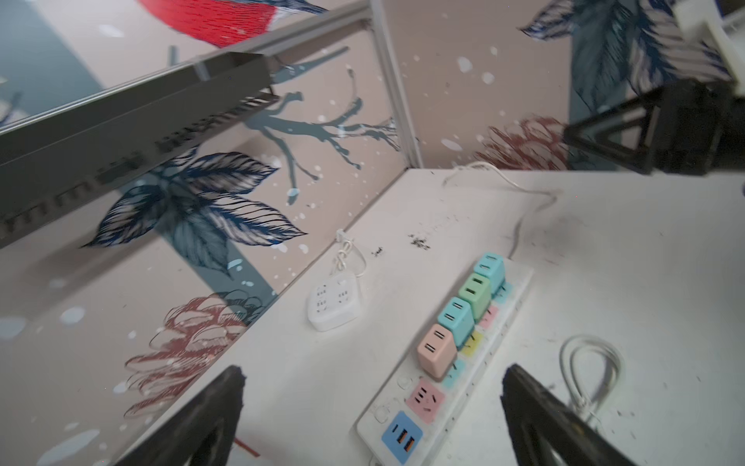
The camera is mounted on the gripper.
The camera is 346 mm above the table.
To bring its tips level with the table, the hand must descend 258 mm.
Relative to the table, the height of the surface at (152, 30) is 479 mm.
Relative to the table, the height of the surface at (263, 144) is 262 mm.
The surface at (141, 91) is 407 mm above the table.
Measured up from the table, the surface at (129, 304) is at 162 mm.
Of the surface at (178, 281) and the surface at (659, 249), the surface at (178, 281) is higher.
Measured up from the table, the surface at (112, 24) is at 497 mm.
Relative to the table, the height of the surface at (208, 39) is 448 mm.
